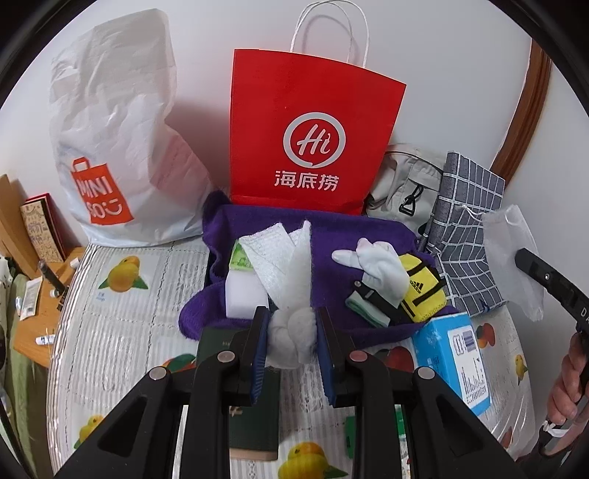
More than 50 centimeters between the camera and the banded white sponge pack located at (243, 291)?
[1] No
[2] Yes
1
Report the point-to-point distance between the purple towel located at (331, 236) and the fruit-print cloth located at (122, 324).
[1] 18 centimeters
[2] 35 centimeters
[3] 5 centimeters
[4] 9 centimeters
2
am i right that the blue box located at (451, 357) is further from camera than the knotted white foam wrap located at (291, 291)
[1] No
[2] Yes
2
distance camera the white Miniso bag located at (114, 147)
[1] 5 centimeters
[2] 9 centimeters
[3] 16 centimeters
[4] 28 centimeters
3
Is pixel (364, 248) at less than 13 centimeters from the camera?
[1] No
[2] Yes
1
